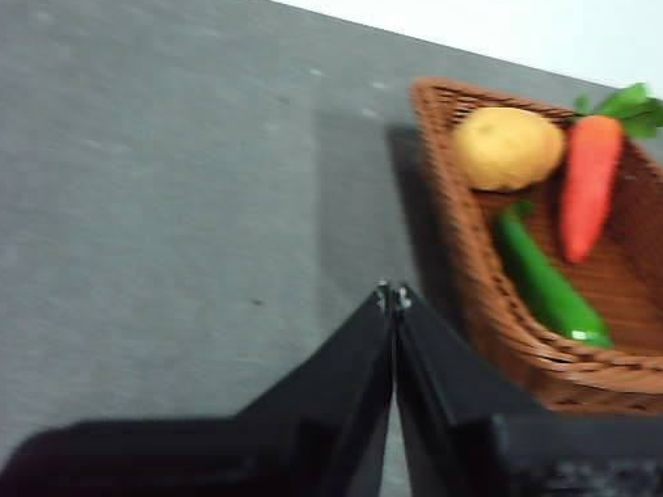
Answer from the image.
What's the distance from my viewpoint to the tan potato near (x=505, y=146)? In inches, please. around 16.5 in
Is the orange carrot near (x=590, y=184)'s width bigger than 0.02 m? yes
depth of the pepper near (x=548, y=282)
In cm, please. around 31.9 cm
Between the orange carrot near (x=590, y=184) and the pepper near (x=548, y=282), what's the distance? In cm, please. around 13.3 cm
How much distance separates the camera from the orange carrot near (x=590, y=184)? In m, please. around 0.427 m
